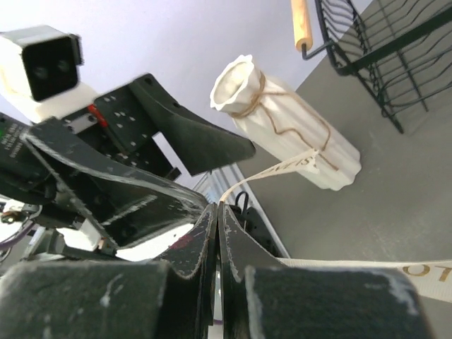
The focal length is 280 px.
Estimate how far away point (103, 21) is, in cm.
48.7
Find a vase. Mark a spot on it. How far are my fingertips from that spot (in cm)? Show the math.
Where the fingertips would meet: at (218, 209), depth ≈ 14.9 cm
Vase: at (272, 114), depth ≈ 30.7 cm
Ahead = object depth - fingertip depth = 30.7 - 14.9 = 15.8 cm
Right of the fingertips ≈ 5.5 cm
Down from the fingertips ≈ -8.4 cm
Straight-line distance = sqrt(ahead^2 + right^2 + down^2) = sqrt(15.8^2 + 5.5^2 + (-8.4)^2) = 18.7 cm
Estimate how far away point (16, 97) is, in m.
0.20
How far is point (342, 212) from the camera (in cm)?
40.5
